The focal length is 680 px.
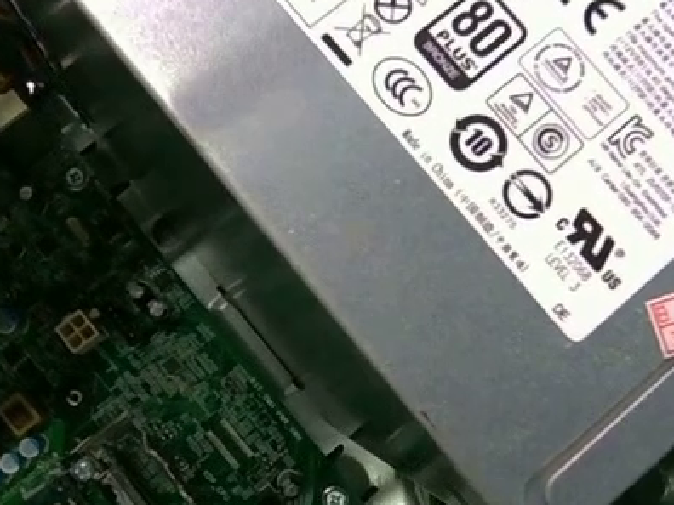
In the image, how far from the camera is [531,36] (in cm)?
8.6

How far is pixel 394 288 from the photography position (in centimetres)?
7.8

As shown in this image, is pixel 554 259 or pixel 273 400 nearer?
pixel 554 259

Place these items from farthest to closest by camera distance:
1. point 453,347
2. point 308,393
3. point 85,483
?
point 308,393, point 85,483, point 453,347

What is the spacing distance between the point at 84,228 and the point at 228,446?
8.4 cm

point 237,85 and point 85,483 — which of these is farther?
point 85,483

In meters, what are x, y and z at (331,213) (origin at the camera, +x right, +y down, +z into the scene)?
(-0.001, -0.004, 0.079)

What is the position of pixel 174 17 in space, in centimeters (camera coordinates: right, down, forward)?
(-1.9, -2.8, 8.0)

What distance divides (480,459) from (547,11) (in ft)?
0.178

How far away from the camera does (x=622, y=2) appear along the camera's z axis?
0.088m

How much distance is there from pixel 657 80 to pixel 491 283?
3.3cm

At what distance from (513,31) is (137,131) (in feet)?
0.213

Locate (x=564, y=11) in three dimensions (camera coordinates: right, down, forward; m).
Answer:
(0.027, -0.029, 0.087)

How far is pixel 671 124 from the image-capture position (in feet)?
0.283

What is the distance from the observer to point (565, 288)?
0.266 feet

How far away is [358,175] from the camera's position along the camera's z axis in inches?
3.14

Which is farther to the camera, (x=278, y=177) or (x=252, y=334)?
(x=252, y=334)

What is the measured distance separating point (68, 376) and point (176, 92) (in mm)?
152

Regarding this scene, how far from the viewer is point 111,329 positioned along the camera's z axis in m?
0.207

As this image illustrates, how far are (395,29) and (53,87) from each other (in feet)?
0.585

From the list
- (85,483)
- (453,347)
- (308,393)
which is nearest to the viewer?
(453,347)

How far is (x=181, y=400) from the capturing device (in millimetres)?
207

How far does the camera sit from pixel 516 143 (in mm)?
83
